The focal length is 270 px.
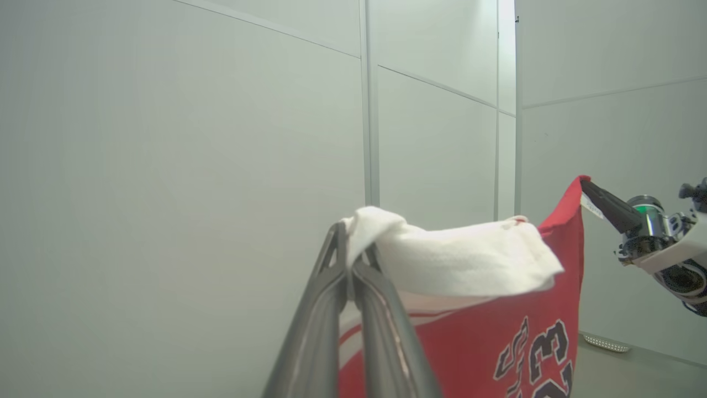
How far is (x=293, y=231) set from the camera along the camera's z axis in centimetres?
74.5

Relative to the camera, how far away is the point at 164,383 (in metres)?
0.544

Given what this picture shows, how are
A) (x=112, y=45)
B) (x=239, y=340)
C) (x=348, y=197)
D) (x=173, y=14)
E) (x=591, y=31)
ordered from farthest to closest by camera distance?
(x=591, y=31)
(x=348, y=197)
(x=239, y=340)
(x=173, y=14)
(x=112, y=45)

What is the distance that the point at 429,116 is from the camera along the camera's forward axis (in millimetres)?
975

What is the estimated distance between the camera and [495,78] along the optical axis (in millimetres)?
1277

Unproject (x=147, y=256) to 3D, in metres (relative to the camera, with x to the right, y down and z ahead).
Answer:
(-0.403, 0.090, 0.519)

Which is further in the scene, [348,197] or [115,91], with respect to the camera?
[348,197]

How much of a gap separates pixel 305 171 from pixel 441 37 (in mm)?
753

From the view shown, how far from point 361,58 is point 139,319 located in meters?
0.846

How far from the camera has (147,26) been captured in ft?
1.606

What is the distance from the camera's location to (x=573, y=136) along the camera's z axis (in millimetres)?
1062

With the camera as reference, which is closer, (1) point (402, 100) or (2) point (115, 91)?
(2) point (115, 91)

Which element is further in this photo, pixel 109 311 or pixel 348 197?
pixel 348 197

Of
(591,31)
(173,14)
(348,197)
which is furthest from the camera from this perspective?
(591,31)

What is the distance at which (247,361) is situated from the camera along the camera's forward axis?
0.669m

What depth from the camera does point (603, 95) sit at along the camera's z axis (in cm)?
98.6

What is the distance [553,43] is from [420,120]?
696 mm

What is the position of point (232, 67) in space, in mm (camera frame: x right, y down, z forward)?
(-275, -323, 606)

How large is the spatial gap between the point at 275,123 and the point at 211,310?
473 mm

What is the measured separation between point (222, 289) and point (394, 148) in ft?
2.078

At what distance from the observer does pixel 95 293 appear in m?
0.466

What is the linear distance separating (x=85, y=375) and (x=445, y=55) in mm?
1351

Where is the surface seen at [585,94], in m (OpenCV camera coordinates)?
(0.904, -0.454, 1.022)
